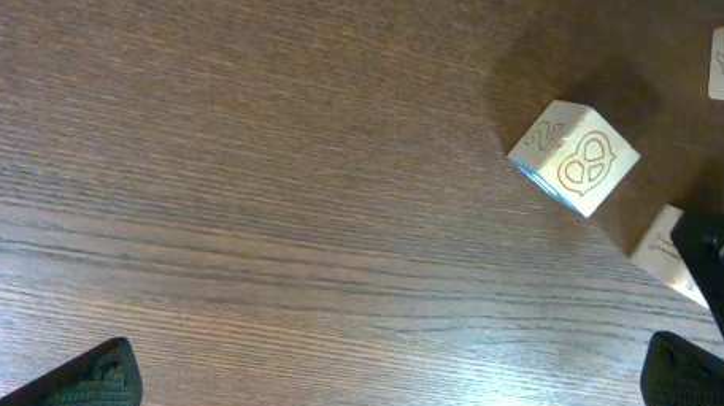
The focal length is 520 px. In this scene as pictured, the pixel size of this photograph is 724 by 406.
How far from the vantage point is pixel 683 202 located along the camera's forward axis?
8.83 inches

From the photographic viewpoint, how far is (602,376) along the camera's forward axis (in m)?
0.245

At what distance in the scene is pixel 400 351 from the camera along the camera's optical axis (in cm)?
23.1

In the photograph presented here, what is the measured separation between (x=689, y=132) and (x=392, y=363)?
0.547 feet

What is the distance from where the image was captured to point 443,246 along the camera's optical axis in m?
0.220

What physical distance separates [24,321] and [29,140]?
0.239 feet

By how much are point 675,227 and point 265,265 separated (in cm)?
17.1

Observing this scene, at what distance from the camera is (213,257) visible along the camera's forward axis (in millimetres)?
212

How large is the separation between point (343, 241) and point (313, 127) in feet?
0.160

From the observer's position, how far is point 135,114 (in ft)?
0.639

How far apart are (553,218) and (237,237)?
0.134 m

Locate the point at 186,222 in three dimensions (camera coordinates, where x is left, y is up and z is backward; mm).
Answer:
(69, -8, -207)

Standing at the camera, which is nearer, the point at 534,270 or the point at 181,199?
the point at 181,199

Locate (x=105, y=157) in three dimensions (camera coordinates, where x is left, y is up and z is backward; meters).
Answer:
(0.096, 0.017, -0.198)

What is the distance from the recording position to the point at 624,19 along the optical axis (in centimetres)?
20.0

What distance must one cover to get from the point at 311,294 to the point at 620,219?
14.0cm

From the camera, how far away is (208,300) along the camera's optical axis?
0.217 m

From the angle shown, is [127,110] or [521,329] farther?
[521,329]

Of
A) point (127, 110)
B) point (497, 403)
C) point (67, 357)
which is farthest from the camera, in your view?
point (497, 403)

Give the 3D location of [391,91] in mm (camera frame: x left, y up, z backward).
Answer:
(-12, 44, -200)

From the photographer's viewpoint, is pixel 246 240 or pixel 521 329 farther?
pixel 521 329

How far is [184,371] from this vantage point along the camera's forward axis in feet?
0.737

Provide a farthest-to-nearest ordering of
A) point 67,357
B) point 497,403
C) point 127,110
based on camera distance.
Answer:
point 497,403 → point 67,357 → point 127,110
